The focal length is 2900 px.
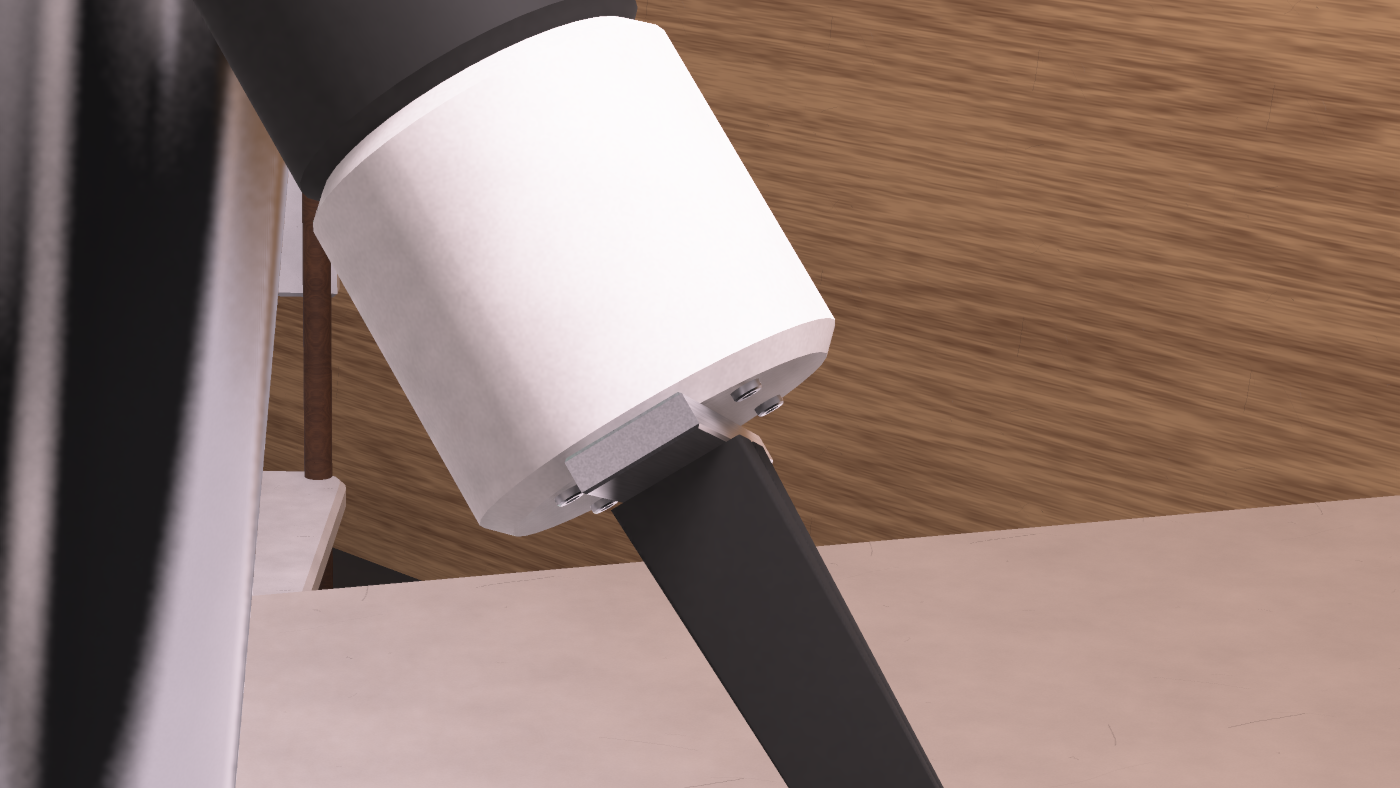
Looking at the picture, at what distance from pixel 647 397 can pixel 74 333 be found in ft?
0.661

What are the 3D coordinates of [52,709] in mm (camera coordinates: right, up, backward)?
(-140, -68, -627)

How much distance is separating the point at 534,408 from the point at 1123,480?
2.746 m

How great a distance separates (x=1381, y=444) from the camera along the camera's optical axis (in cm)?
290.5

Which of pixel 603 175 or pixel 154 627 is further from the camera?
pixel 154 627

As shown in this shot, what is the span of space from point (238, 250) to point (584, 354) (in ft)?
0.632

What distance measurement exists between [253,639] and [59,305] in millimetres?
856

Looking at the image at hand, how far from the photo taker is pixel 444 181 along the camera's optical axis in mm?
440

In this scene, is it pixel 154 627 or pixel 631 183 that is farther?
pixel 154 627

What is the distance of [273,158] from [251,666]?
32.15 inches

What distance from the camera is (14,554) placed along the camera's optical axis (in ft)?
2.006

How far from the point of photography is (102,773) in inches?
25.02

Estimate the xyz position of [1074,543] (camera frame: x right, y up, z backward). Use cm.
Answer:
(20.9, -8.3, -161.7)

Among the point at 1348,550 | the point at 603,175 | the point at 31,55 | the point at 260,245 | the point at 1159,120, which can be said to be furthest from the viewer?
the point at 1159,120

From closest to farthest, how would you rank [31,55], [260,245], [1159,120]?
[31,55]
[260,245]
[1159,120]

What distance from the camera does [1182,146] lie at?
301.1 cm

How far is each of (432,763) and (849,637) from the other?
0.859 meters

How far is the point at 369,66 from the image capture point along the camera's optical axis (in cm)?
44.4

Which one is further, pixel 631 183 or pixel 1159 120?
pixel 1159 120

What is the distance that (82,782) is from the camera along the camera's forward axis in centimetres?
63.5

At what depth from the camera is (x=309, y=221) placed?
2.830 metres

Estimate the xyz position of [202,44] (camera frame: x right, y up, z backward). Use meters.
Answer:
(-0.100, 0.070, -0.580)

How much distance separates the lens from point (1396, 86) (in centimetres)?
282.5
